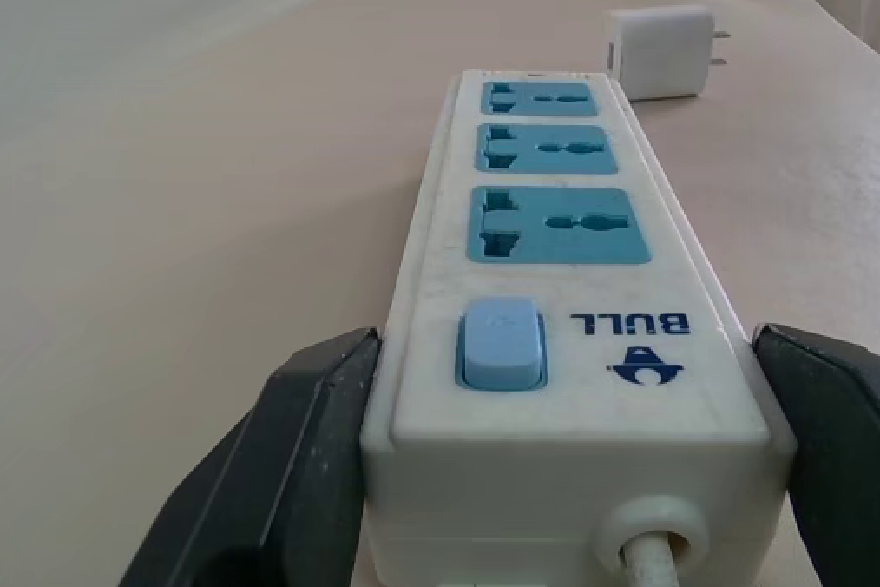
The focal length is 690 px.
Question: What is the depth value of the white charger?
A. 133.2 cm
B. 63.5 cm
C. 30.3 cm
Answer: C

Question: Is the white charger's width under 8.1 cm?
A. No
B. Yes
Answer: B

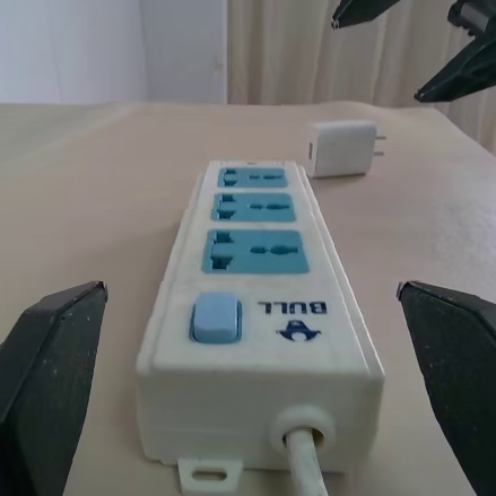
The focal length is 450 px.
Question: What is the depth value of the charger?
A. 31.7 cm
B. 22.2 cm
Answer: A

Question: Is the charger's width under 3 cm?
A. No
B. Yes
Answer: A

